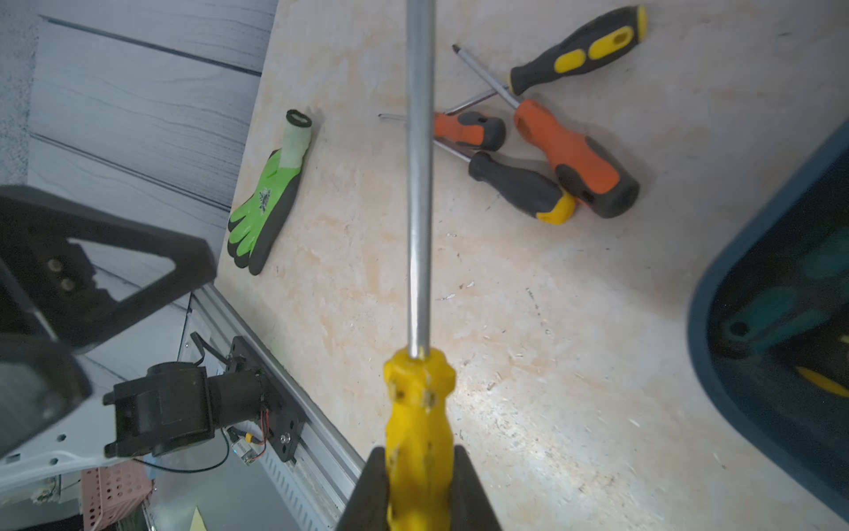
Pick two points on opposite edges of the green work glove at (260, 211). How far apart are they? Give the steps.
Real span ≈ 24.2 cm
Edge pixels: (235, 264), (307, 117)
Span in pixels = √((307 - 235)² + (264 - 117)²) = 164 px
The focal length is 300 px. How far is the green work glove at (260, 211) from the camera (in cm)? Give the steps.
Distance = focal length × real span / span in pixels = 300 × 24.2 / 164 = 44.3 cm
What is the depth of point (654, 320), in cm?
18.2
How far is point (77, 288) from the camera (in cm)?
11.6
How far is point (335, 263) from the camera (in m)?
0.36
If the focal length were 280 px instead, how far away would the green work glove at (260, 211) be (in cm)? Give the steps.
Distance = focal length × real span / span in pixels = 280 × 24.2 / 164 = 41.3 cm
